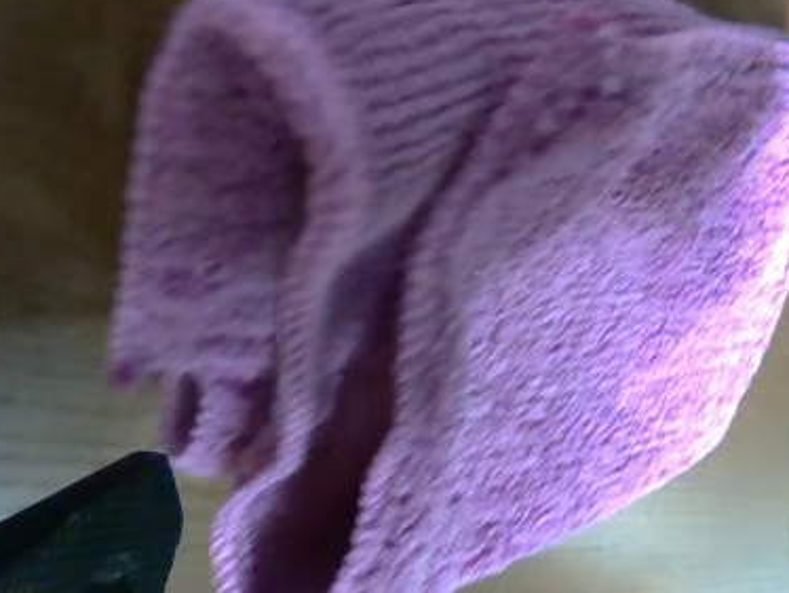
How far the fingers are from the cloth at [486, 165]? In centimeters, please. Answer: 4.7 centimeters.
